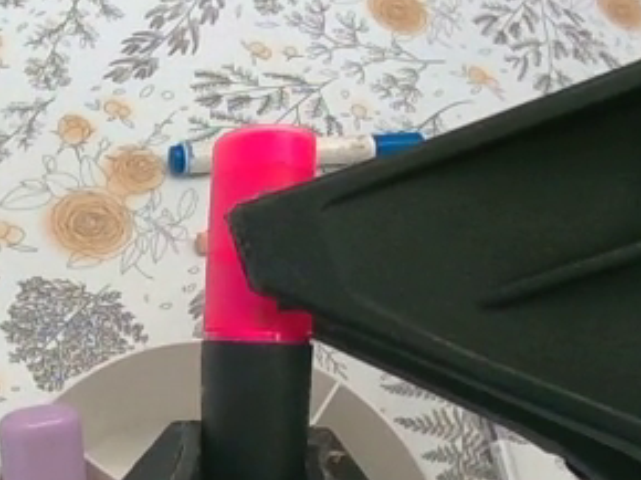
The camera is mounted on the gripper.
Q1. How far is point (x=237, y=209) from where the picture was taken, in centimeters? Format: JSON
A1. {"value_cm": 12.5}

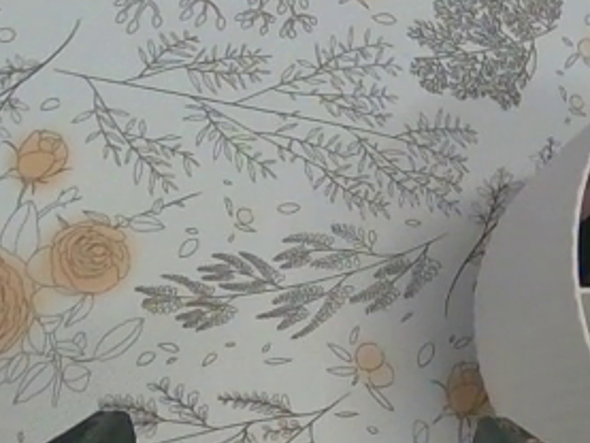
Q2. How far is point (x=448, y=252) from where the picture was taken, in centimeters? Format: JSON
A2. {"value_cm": 31.5}

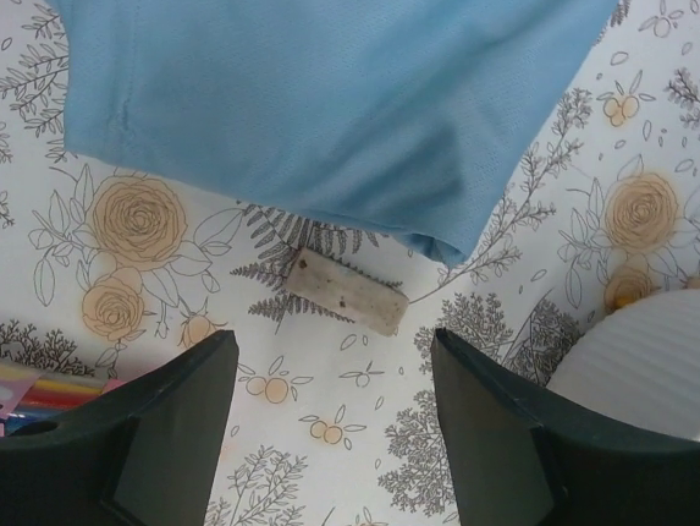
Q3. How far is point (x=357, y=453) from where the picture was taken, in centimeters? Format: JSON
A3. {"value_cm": 23.7}

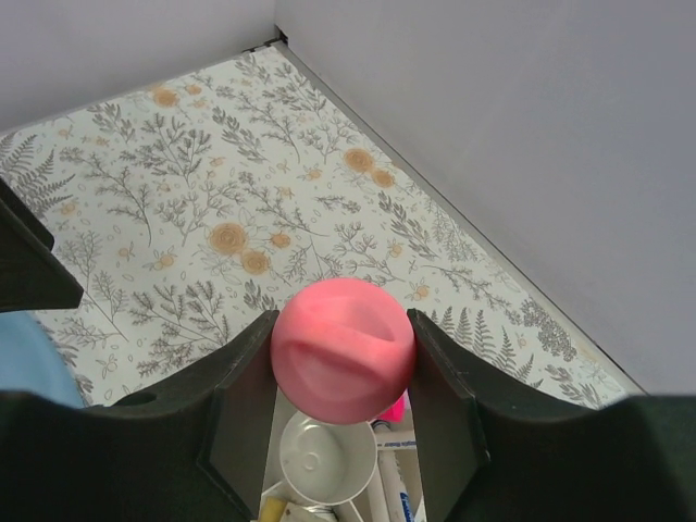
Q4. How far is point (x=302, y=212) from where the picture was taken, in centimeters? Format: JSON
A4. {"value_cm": 49.5}

